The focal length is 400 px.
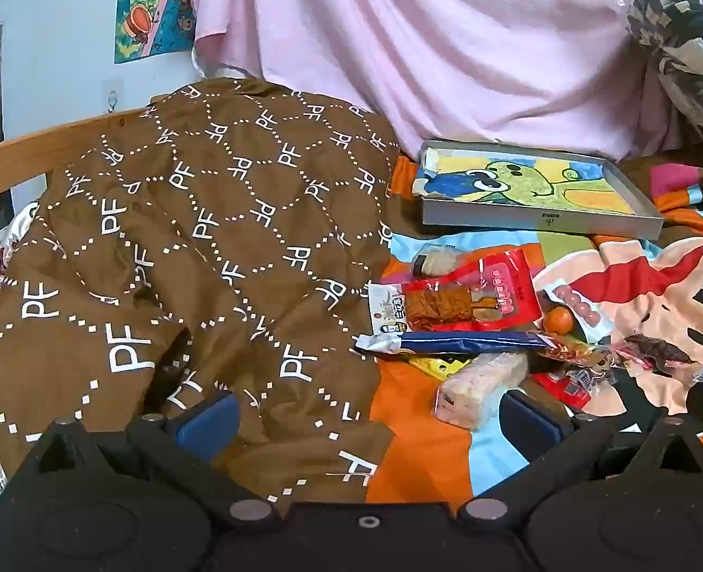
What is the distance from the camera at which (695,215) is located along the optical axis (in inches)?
17.03

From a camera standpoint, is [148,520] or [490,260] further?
[490,260]

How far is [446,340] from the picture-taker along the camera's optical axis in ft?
1.11

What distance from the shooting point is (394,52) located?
24.20 inches

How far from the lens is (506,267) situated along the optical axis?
0.38m

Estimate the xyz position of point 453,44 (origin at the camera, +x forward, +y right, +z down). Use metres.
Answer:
(0.602, 0.173, -0.426)

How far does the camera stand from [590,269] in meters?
0.43

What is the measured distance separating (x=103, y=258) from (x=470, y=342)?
32.2 cm

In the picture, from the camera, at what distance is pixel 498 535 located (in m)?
0.05

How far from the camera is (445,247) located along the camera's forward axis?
1.444 feet

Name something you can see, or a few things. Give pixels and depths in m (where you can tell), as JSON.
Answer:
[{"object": "long blue packet", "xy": [451, 342], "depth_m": 0.337}, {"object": "small orange fruit", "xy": [559, 320], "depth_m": 0.382}, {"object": "red packet", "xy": [478, 298], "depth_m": 0.380}, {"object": "pale rice-cracker bar", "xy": [481, 386], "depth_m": 0.268}, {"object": "wooden bed rail", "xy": [15, 152]}]

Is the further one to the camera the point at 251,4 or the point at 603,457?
the point at 251,4

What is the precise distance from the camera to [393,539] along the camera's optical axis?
5.2 cm

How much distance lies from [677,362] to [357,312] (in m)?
0.33

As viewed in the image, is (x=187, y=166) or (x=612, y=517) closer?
(x=612, y=517)

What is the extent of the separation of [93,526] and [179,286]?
268 millimetres

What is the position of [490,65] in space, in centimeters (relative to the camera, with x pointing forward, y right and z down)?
(60.6, 24.1, -39.2)

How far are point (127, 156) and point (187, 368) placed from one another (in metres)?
0.31
